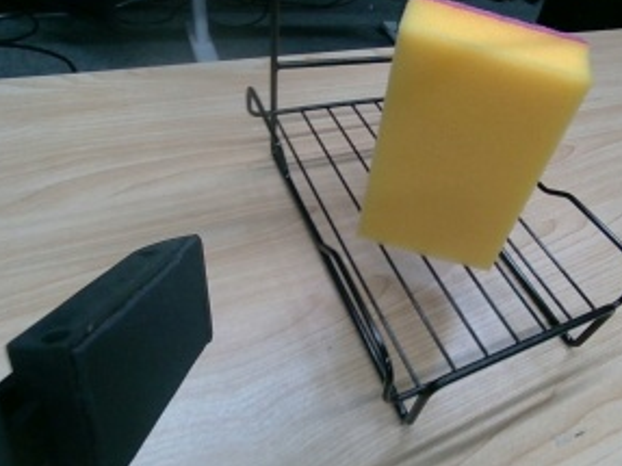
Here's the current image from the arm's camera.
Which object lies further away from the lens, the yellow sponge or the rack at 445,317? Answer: rack
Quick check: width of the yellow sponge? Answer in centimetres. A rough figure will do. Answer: 6
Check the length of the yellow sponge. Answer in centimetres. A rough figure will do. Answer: 11
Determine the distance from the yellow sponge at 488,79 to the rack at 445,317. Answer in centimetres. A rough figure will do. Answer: 14
